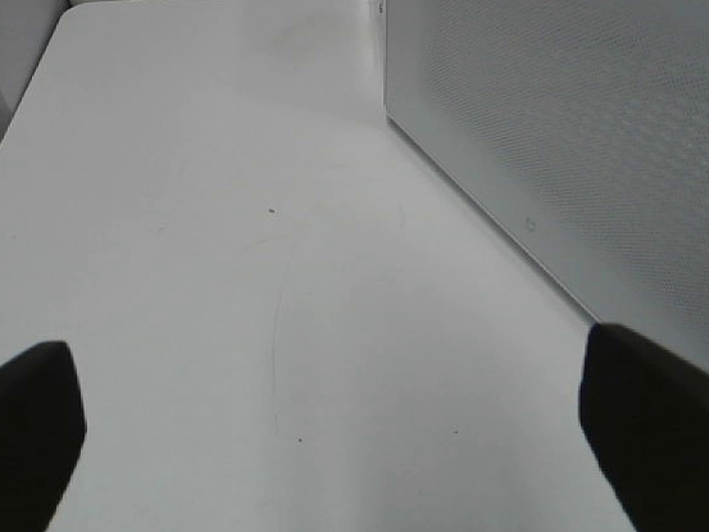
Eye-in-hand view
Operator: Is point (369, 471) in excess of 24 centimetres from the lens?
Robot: Yes
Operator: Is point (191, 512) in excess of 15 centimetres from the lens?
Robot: Yes
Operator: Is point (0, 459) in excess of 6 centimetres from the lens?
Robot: Yes
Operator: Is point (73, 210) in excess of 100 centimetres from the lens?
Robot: No
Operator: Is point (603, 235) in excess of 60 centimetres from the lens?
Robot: No
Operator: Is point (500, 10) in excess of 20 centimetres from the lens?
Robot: Yes
